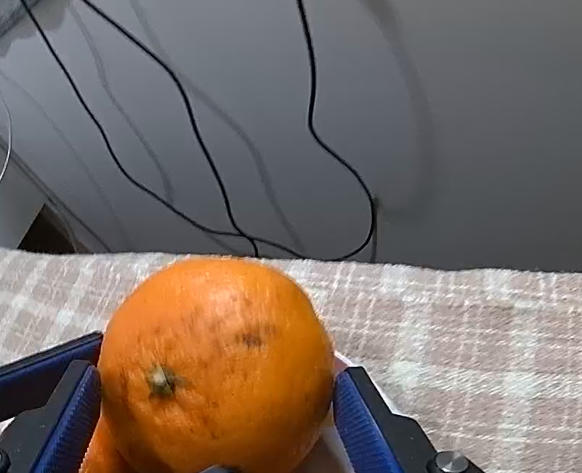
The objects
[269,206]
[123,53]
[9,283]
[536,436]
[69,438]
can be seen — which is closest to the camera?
[69,438]

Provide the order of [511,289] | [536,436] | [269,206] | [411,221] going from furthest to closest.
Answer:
1. [269,206]
2. [411,221]
3. [511,289]
4. [536,436]

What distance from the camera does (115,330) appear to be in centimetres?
11.6

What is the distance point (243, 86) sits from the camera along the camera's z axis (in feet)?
1.17

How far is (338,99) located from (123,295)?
221mm

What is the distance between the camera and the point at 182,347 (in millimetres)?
104

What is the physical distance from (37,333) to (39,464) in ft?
0.67

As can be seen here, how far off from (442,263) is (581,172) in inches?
7.63

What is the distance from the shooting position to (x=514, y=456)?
0.14 metres

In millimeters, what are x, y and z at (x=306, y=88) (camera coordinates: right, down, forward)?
(15, -117, 341)

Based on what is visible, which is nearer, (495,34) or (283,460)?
(283,460)

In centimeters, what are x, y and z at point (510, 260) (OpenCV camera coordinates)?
(23.5, 2.2, 43.5)

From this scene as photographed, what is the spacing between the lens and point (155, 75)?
1.187ft

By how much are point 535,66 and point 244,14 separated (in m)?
0.21

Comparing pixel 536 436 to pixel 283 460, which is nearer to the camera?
pixel 283 460

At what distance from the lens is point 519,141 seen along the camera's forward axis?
0.32 metres

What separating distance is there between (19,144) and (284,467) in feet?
1.78

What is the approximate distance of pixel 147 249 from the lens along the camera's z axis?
62.7 cm

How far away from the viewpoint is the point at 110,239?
2.087ft

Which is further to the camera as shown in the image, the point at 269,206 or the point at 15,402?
the point at 269,206

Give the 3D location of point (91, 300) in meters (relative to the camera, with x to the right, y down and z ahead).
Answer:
(-0.117, 0.038, 0.244)

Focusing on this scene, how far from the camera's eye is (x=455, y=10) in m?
0.25

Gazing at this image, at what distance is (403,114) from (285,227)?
0.21 m
